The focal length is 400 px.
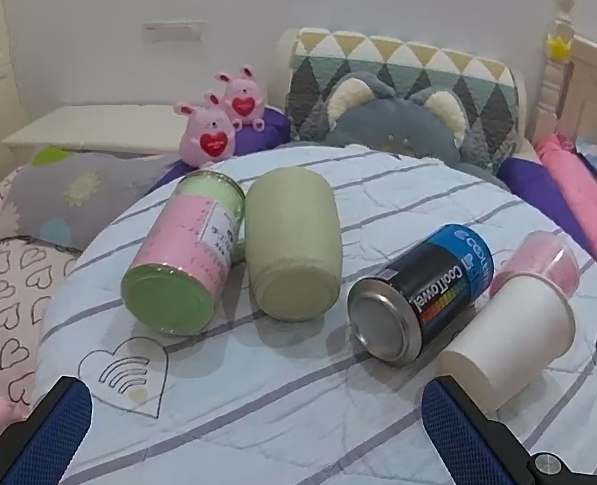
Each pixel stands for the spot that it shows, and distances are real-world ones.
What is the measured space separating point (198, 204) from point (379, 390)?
18.5 centimetres

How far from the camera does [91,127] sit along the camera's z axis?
4.223 ft

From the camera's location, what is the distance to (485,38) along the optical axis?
3.374 feet

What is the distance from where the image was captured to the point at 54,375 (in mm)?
228

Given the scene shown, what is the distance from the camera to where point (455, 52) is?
1.043m

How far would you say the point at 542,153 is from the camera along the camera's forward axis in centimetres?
105.9

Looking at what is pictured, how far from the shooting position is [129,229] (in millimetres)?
369

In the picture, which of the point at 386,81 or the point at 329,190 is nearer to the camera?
the point at 329,190

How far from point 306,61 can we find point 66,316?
39.35 inches

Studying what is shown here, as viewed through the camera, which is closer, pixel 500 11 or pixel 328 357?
pixel 328 357

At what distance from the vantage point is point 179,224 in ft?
0.878

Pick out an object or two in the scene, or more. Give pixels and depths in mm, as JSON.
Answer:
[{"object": "pale green cup", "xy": [295, 253], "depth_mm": 262}]

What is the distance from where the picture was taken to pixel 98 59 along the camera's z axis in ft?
4.529

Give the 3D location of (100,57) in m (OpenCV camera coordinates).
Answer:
(-0.788, -0.780, 1.372)

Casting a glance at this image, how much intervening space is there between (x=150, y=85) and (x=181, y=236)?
1.400 meters

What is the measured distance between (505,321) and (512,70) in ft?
3.673

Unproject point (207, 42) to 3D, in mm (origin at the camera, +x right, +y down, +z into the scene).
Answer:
(-303, -714, 1265)

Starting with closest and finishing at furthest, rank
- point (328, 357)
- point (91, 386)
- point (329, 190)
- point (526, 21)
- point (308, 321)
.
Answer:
point (91, 386)
point (328, 357)
point (308, 321)
point (329, 190)
point (526, 21)
